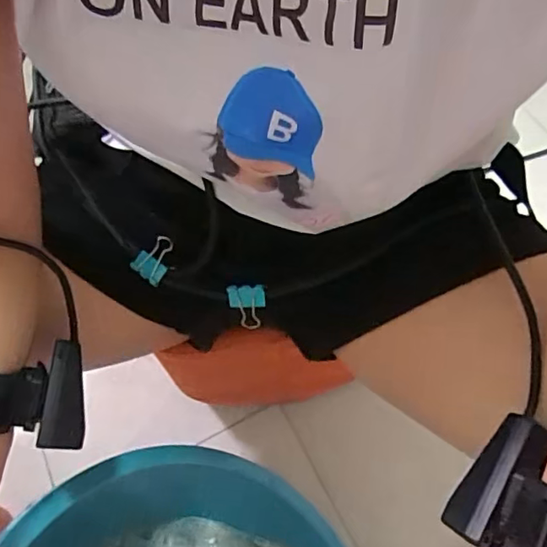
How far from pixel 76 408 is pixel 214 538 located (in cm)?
26.7

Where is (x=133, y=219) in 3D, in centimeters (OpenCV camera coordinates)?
(-9.9, -3.8, 40.0)

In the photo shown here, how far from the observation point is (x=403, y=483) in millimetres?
676

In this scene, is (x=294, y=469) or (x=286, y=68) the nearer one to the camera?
(x=286, y=68)

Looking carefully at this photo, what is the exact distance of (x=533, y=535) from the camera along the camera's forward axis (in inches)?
9.30

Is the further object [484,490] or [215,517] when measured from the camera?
[215,517]

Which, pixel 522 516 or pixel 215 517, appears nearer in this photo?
pixel 522 516

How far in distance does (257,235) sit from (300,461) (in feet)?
1.408

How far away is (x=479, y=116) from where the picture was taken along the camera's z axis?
0.677 feet

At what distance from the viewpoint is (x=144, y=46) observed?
229 millimetres

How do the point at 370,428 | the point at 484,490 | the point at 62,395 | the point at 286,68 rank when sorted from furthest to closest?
the point at 370,428 > the point at 62,395 > the point at 484,490 > the point at 286,68

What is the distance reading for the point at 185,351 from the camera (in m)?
0.539

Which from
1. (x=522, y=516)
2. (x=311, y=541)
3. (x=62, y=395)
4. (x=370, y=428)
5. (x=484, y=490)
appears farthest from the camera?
(x=370, y=428)

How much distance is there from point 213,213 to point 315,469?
0.463m

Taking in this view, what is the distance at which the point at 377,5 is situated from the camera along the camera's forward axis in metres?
0.186

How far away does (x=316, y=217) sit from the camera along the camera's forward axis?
0.960ft

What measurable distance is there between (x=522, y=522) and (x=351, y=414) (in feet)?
1.569

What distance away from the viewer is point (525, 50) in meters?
0.180

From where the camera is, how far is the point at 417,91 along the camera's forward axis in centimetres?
20.6

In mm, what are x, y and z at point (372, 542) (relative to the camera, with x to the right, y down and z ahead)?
(117, 316, 661)

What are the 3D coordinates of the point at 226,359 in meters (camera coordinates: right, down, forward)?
(-0.047, 0.085, 0.560)

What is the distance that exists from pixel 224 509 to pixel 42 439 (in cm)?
27.7

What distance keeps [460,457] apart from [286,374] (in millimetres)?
233
